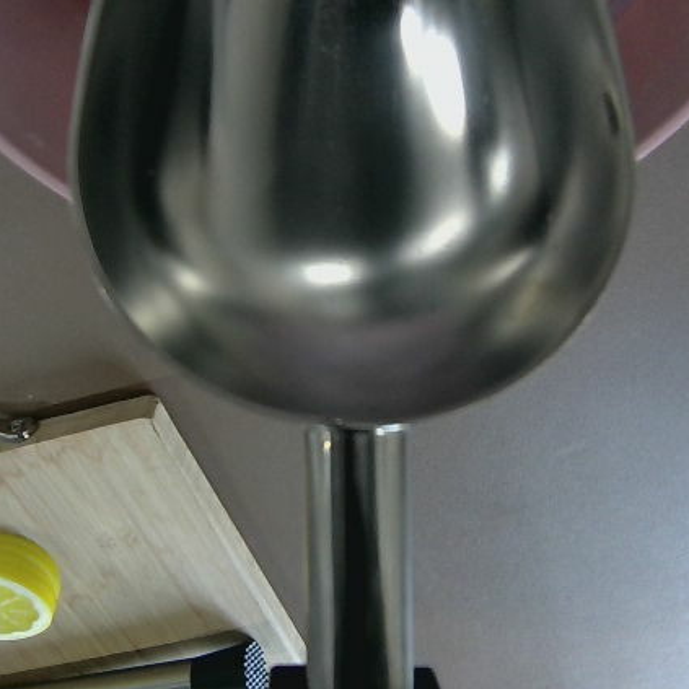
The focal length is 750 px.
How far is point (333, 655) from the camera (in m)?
0.118
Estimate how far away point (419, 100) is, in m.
0.111
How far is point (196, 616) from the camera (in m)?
0.414
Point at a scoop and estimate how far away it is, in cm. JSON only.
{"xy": [352, 162], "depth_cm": 11.1}
